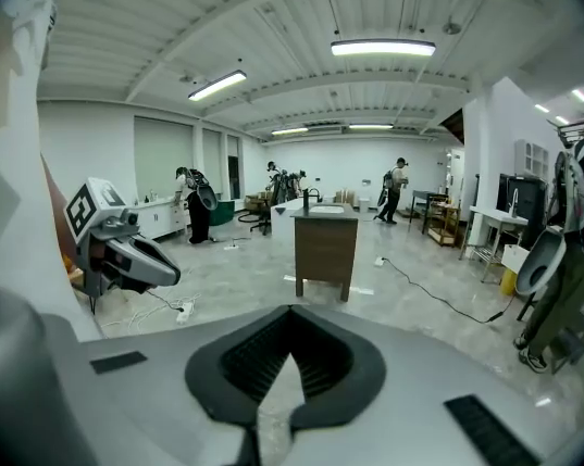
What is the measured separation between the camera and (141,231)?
2.230 meters

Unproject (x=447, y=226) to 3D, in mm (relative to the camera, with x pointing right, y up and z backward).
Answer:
(2836, 90, -2331)

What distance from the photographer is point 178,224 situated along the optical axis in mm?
2952

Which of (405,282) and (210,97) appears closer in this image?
(405,282)

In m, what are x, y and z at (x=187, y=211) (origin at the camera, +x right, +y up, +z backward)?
(-2.173, 0.437, -3.080)

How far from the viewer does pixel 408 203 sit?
454.0 cm

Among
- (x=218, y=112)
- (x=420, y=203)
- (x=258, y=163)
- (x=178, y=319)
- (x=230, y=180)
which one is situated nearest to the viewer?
(x=178, y=319)

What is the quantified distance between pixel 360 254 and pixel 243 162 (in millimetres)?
4646

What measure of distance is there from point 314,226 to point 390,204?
122.68 inches

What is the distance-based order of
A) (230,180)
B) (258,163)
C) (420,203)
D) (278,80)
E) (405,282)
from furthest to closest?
(258,163), (230,180), (420,203), (278,80), (405,282)

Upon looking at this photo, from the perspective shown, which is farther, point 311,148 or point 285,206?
point 311,148

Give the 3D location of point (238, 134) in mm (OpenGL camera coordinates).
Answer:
(-1715, 3147, -4616)

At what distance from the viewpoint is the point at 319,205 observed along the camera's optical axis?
63.93 inches

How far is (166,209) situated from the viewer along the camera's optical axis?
265.2 cm

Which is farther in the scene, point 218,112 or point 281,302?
point 218,112

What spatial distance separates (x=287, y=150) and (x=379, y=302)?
221.21 inches

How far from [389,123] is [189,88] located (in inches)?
182.25

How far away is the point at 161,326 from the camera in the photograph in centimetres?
99.8

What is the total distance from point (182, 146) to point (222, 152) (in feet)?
4.267

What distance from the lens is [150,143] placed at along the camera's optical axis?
2481mm

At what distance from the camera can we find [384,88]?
86.82 inches

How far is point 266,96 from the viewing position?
98.82 inches

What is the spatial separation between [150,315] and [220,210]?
9.766ft
